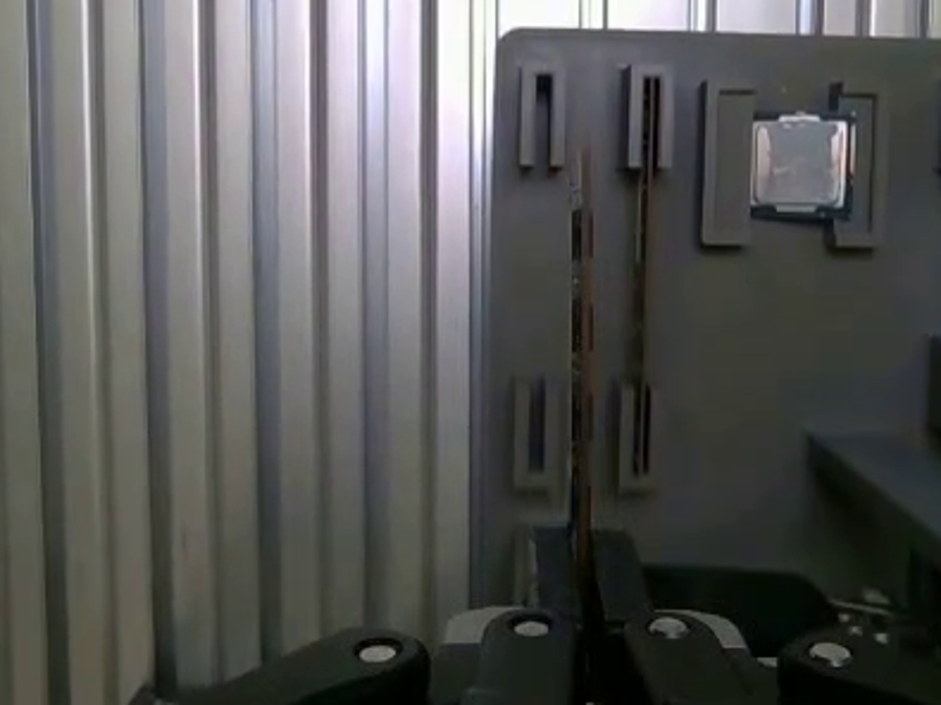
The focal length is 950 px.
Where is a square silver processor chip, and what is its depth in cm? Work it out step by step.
Pixel: (804, 151)
Edge pixels: (800, 213), (804, 115)
Span in pixels = √((804 - 800)² + (213 - 115)²) = 98 px
True span ≈ 3.4 cm
Depth = focal length · true span / span in pixels = 950 · 3.4 / 98 = 33.0 cm
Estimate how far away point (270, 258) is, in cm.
34.0
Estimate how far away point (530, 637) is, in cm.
11.4
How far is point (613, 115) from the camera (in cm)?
33.0
